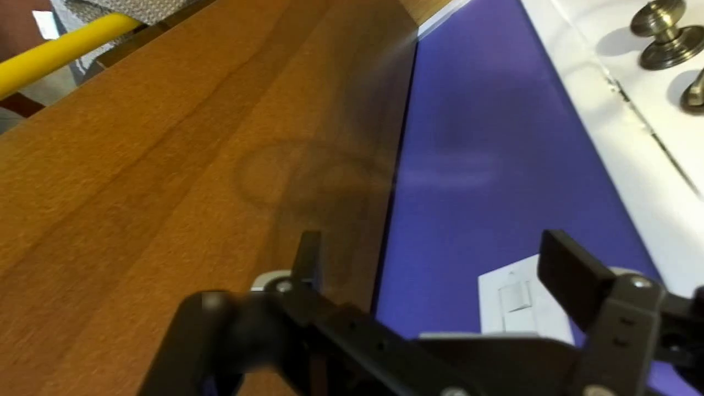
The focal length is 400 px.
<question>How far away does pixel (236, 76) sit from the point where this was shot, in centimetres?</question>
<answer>Approximately 54.0 cm</answer>
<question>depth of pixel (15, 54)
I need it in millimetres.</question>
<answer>Approximately 1666 mm</answer>
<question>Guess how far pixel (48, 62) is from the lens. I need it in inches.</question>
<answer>Approximately 53.8 in</answer>
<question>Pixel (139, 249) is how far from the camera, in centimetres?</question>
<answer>Approximately 33.1 cm</answer>
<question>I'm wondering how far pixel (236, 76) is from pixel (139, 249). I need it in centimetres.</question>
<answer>Approximately 29.4 cm</answer>
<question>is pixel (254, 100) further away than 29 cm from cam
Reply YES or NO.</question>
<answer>YES</answer>
